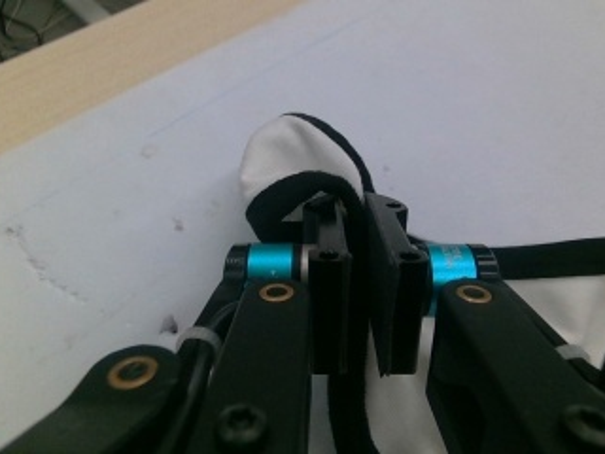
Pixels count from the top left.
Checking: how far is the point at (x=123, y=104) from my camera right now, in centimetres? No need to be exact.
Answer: 16 cm
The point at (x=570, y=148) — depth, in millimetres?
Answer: 141 mm
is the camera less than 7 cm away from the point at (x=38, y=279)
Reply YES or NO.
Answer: NO
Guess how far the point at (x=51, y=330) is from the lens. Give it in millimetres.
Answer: 116 mm
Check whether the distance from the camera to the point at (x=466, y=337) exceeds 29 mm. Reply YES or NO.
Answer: YES
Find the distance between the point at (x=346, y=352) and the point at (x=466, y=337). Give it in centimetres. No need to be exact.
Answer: 3 cm
